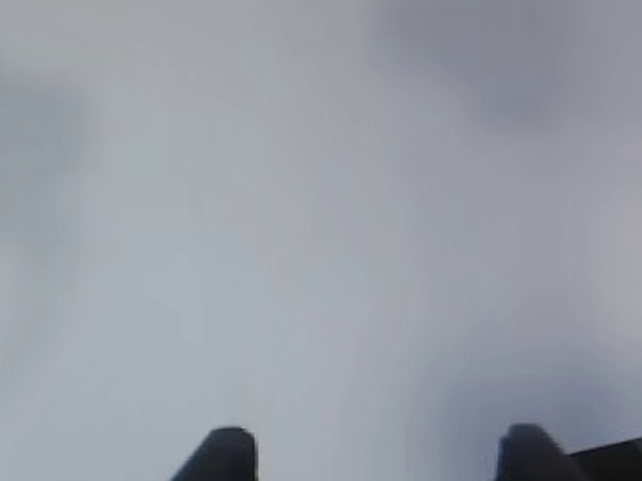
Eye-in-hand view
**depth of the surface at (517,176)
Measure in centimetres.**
29.0 centimetres.

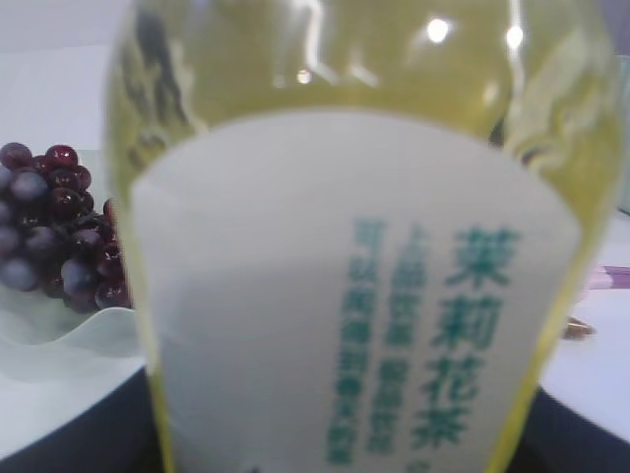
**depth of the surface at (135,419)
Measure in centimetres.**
7.4 centimetres.

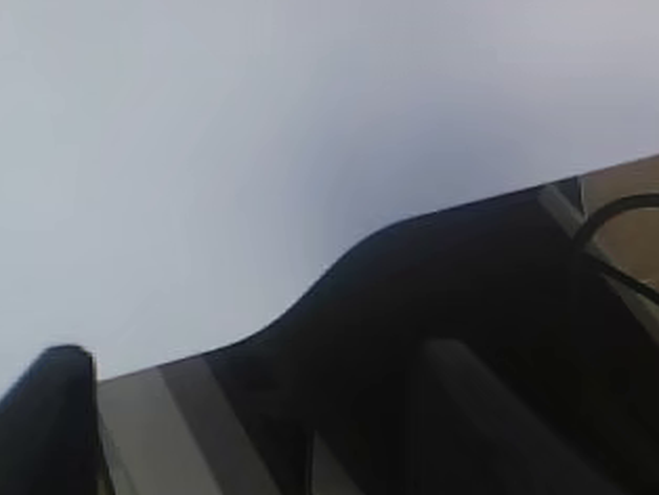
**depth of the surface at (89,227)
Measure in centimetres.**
28.7 centimetres.

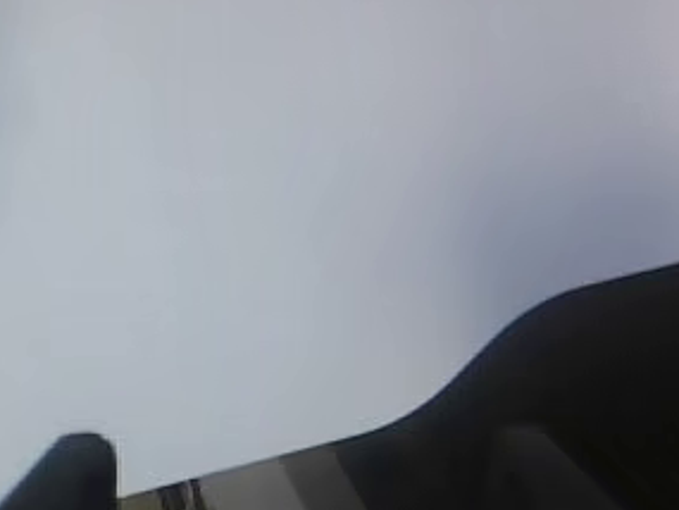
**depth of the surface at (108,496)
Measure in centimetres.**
10.9 centimetres.

